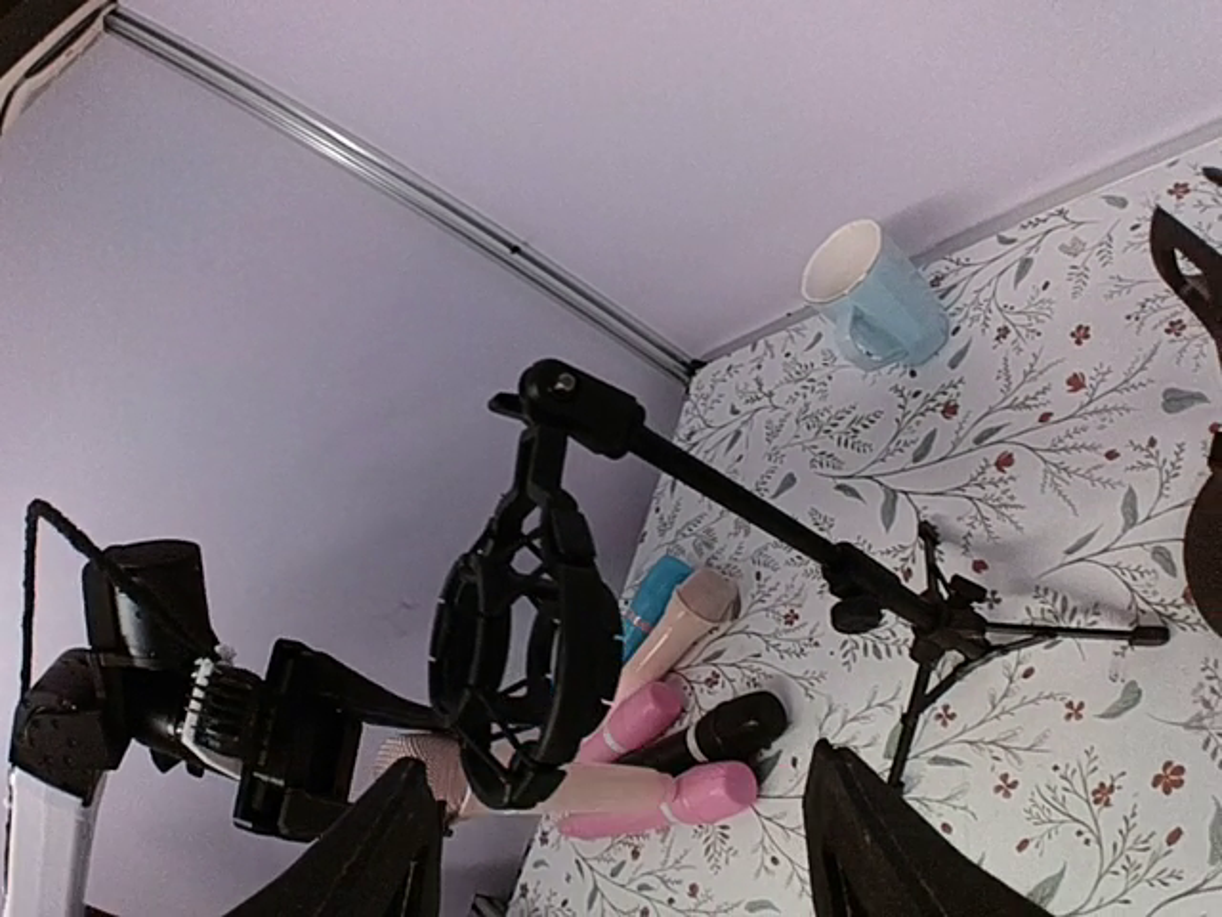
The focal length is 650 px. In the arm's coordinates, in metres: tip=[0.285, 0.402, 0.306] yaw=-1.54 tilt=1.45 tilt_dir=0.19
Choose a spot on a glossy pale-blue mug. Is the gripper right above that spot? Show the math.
Glossy pale-blue mug: at (884, 314)
Where the gripper would land: (1117, 862)
Error right in the picture ~ 0.052 m (measured in the arm's xy plane; from this camera angle, the point appears left of the landing spot)
Error up in the picture ~ 0.373 m
Picture right, in the arm's axes = (cos(yaw), sin(yaw)) = (cos(-1.54), sin(-1.54)) = (0.031, -1.000)
Picture up, in the arm's axes = (-sin(yaw), cos(yaw)) = (1.000, 0.031)
Move = error right * picture right + error up * picture up = 0.052 * (0.031, -1.000) + 0.373 * (1.000, 0.031) = (0.375, -0.040) m
Goal = tip + move = (0.285, 0.402) + (0.375, -0.040) = (0.660, 0.362) m
Length of the move = sqrt(0.375**2 + (-0.040)**2) = 0.377 m
Lined up (within 0.02 m)? 0.377 >= 0.02, so no
